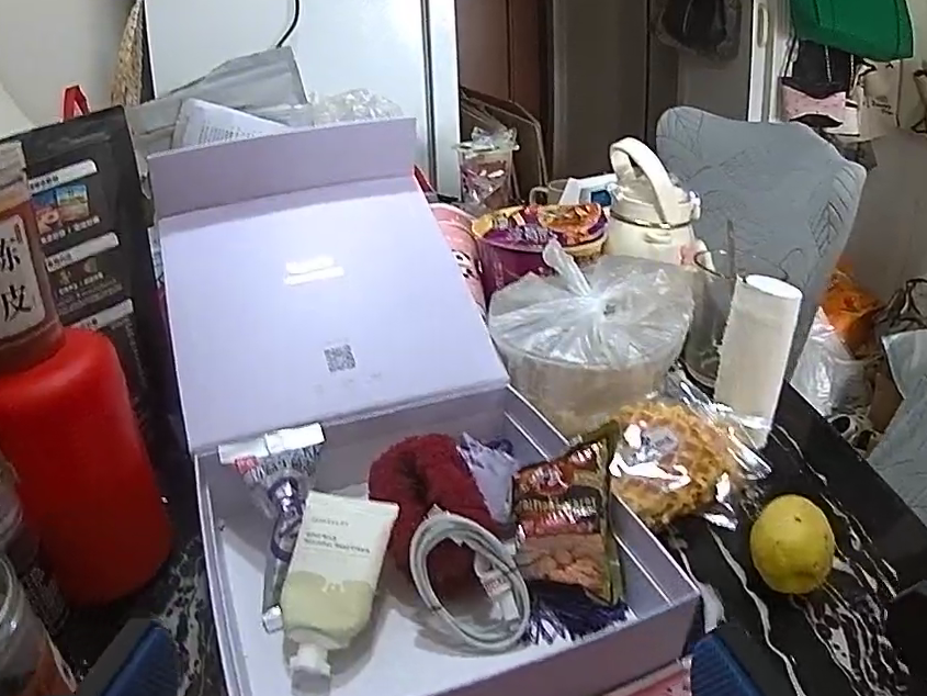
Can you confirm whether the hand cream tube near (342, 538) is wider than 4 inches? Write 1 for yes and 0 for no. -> 0
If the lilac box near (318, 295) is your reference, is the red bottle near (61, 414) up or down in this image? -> Down.
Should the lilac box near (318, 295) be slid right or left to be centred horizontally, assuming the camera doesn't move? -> Right.
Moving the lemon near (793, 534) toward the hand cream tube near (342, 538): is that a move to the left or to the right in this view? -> Left.
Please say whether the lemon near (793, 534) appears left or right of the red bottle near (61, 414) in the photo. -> Right.
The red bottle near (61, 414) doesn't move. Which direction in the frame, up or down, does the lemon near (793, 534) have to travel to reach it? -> Up.
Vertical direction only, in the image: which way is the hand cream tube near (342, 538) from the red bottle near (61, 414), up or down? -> Down.
